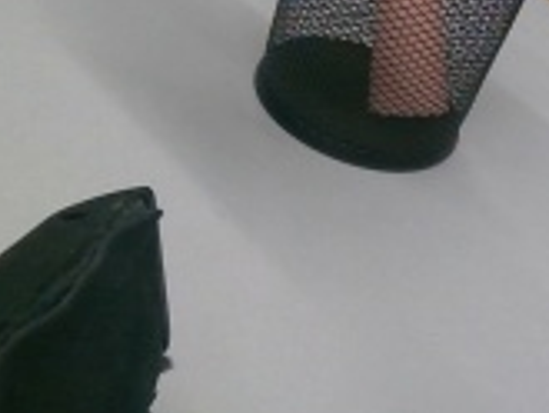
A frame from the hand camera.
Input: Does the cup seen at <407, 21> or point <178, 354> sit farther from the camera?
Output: The cup seen at <407, 21>
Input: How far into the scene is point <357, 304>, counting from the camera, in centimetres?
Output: 20.7 centimetres
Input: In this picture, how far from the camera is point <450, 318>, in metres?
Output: 0.211 metres
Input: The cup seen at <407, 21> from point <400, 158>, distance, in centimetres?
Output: 5.3 centimetres
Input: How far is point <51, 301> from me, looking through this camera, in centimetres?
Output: 6.9 centimetres
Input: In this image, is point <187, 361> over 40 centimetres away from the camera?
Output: No
